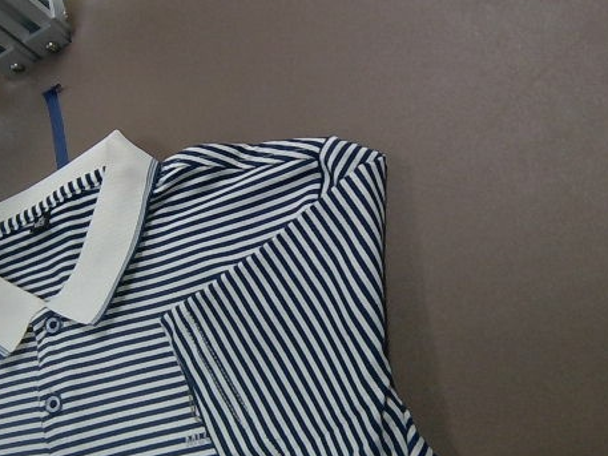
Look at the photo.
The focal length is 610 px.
Between point (228, 134) and point (594, 67), the object deeper in the scene is point (228, 134).
From the viewpoint of this photo, point (268, 11) is 40 cm away.
For point (443, 12) versus point (471, 321), the deeper object is point (443, 12).
The camera is separated from point (506, 206) by 31 cm.
Between point (268, 11) and point (443, 12), the distance is 11 cm.
